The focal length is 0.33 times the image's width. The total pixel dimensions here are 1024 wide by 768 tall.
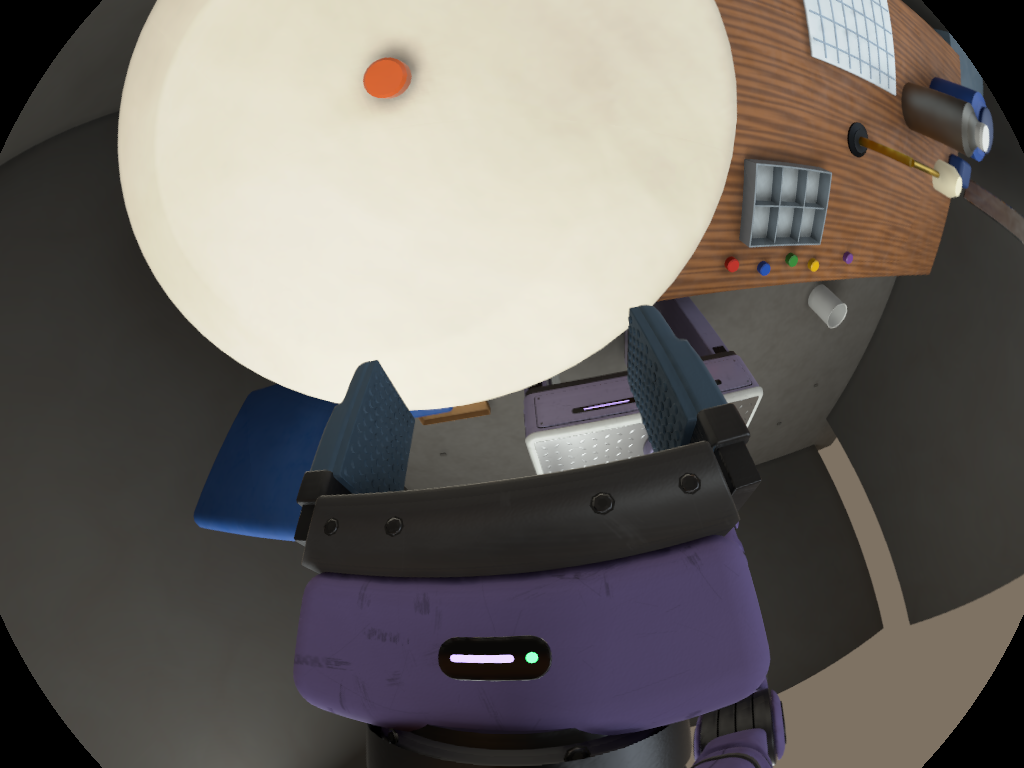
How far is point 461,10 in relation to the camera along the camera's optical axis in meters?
0.143

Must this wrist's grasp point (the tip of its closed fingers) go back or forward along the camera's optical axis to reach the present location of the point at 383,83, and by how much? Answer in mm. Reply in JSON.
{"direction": "forward", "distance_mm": 40}

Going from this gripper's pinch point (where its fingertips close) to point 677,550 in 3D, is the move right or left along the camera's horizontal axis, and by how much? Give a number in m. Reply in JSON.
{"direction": "right", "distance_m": 0.031}

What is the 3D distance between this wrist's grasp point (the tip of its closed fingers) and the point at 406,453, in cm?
5.4

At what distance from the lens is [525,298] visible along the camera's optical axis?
34.9cm

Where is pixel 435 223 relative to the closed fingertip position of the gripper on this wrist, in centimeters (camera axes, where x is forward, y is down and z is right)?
(15.2, -14.3, -6.9)

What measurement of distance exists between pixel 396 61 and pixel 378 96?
3.2cm

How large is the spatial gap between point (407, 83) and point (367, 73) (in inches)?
1.33

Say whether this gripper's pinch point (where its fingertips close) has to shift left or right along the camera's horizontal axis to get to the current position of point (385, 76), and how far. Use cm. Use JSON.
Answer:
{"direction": "left", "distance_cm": 9.4}

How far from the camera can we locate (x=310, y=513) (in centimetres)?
7.9

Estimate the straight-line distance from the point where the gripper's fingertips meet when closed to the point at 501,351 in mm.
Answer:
283

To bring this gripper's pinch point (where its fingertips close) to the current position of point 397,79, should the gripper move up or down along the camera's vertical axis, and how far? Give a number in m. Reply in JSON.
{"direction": "up", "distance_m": 0.224}

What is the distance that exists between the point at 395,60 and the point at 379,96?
3.3 centimetres

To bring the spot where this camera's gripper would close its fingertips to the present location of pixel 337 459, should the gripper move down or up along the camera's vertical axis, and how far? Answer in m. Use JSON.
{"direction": "down", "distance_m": 0.028}

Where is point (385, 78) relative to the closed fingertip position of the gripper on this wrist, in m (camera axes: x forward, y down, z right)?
(0.037, -0.225, -0.094)

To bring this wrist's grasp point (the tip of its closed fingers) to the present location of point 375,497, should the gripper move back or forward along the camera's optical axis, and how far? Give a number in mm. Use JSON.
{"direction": "back", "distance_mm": 60}

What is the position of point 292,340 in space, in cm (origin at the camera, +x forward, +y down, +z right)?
(36.6, -5.5, -28.0)

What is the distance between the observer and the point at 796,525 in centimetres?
236.5

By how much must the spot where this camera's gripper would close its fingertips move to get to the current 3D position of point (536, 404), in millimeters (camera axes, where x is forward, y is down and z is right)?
(624, 51, 56)

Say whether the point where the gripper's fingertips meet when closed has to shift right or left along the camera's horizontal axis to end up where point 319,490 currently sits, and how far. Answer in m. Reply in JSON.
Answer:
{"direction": "left", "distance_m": 0.053}
